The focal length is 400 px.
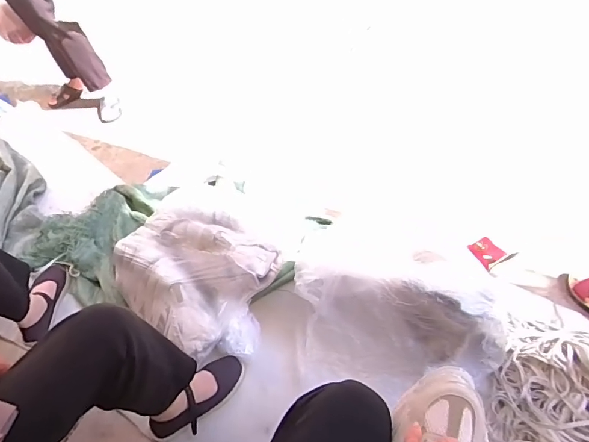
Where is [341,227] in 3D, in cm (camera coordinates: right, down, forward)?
(14.3, 2.1, 125.3)

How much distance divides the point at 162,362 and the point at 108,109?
1.420 m

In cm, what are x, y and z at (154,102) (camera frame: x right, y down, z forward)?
(-61.3, -52.1, 175.0)

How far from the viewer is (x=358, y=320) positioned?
904 mm

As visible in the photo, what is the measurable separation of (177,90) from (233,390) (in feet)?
4.262

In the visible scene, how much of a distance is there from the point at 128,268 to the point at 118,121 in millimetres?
978

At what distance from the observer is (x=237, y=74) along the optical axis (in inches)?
66.00

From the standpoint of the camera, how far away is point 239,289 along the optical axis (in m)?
0.972

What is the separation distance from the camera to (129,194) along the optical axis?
131.3cm

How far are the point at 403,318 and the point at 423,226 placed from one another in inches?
20.25

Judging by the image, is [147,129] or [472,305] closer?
[472,305]

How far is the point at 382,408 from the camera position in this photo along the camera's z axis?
1.731 feet

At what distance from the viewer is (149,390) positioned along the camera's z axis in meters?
0.661

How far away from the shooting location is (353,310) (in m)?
0.912

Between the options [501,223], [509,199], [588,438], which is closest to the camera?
[588,438]

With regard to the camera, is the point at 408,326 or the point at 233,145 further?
the point at 233,145

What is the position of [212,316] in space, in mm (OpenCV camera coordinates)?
(-196, 228, 958)

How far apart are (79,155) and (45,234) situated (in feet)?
1.698

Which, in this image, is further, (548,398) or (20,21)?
(20,21)

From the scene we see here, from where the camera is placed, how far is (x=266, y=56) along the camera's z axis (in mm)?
1666

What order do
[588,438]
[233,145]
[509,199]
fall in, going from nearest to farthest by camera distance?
[588,438], [509,199], [233,145]

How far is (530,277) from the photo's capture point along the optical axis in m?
1.256

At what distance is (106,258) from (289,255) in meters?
0.519
